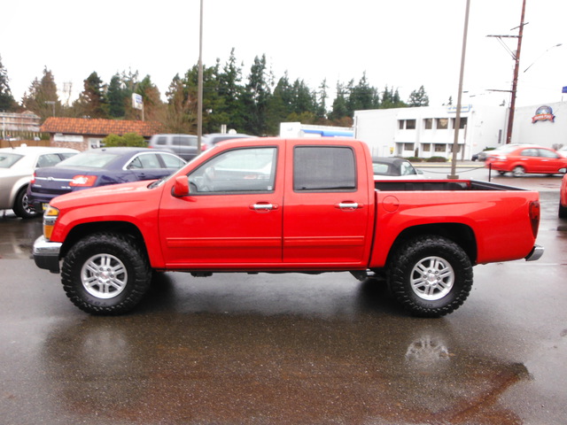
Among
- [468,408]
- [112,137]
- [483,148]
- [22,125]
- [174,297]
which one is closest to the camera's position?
[468,408]

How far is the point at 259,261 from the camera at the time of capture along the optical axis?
497 centimetres

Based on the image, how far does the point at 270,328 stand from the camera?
4773 mm

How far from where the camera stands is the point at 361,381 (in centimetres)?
376

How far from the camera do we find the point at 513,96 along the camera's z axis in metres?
33.5

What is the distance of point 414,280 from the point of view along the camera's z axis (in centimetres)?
509

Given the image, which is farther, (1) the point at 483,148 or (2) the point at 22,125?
(2) the point at 22,125

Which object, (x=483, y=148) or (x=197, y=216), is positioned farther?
(x=483, y=148)

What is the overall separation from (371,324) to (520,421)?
1836 millimetres

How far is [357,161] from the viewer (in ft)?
16.4

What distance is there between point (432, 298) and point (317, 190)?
166cm

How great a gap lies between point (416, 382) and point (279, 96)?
71.2 meters

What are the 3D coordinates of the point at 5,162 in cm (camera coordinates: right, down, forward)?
(-615, -111, 1088)

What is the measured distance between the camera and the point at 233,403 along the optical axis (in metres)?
3.40

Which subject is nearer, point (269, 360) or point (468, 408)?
point (468, 408)

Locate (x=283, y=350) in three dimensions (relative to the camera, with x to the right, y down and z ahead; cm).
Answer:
(0, 120, 429)

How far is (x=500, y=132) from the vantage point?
56062 millimetres

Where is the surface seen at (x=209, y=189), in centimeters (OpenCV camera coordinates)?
(-74, -23, 492)

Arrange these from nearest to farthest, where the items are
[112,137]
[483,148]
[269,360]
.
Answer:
[269,360] → [112,137] → [483,148]

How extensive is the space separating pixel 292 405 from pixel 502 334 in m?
2.43

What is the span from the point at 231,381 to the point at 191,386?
0.30 m

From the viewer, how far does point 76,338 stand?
14.6ft

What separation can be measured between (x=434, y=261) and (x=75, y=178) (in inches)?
273
